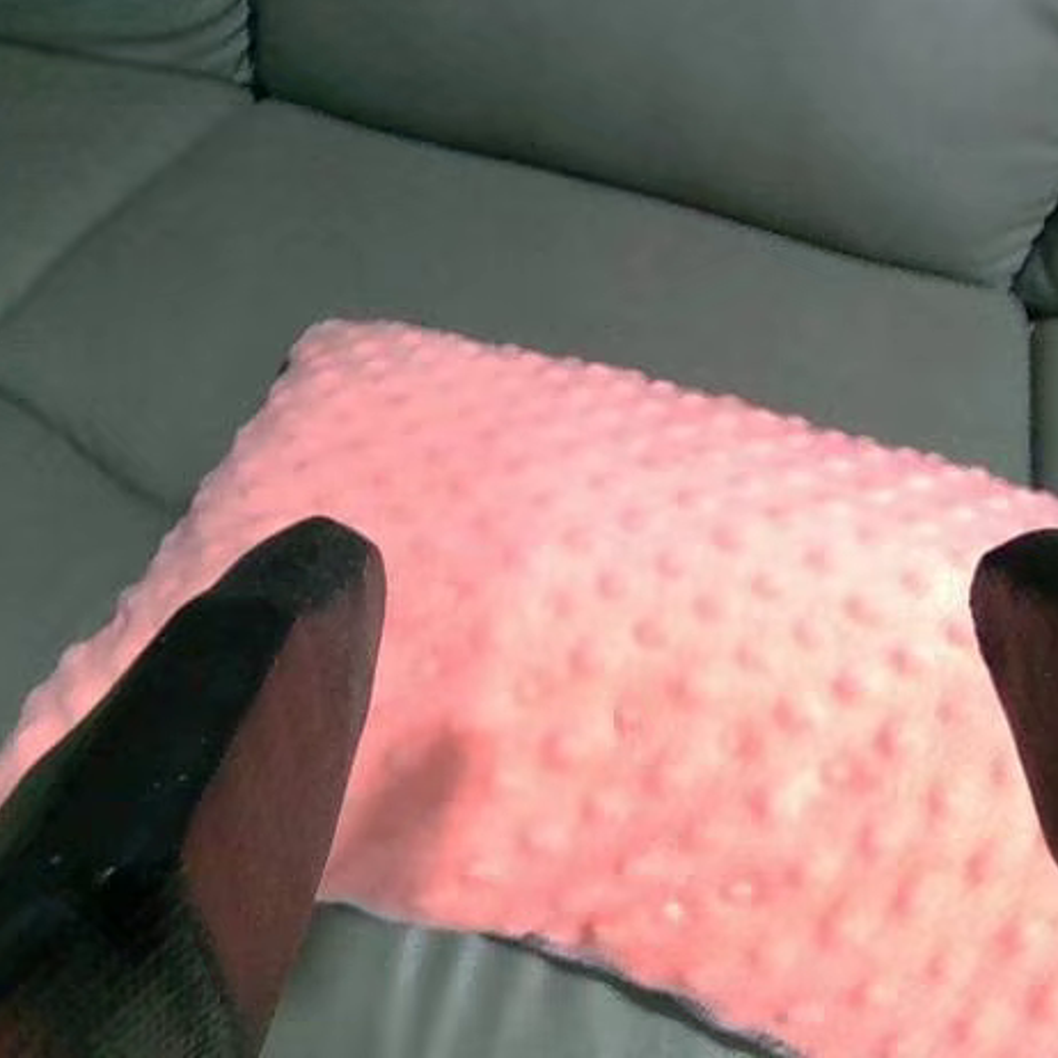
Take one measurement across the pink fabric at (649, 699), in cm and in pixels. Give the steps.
Physical span ≈ 19.3 cm
Edge pixels: (582, 952), (729, 399)
Apparent span = √((729 − 582)² + (952 − 399)²) = 572 px
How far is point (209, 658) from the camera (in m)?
0.070
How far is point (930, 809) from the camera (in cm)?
24.9
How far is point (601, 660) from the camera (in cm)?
26.4
